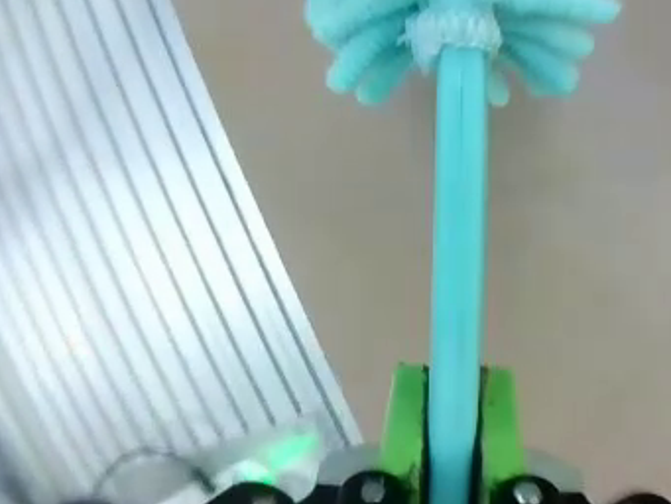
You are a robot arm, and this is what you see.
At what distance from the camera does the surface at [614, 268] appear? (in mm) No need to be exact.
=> Somewhere near 418 mm.
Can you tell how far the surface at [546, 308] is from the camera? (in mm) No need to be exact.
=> Maybe 438 mm.
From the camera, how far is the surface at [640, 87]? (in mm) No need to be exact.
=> Somewhere near 387 mm.
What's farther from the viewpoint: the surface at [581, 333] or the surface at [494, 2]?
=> Farther: the surface at [581, 333]
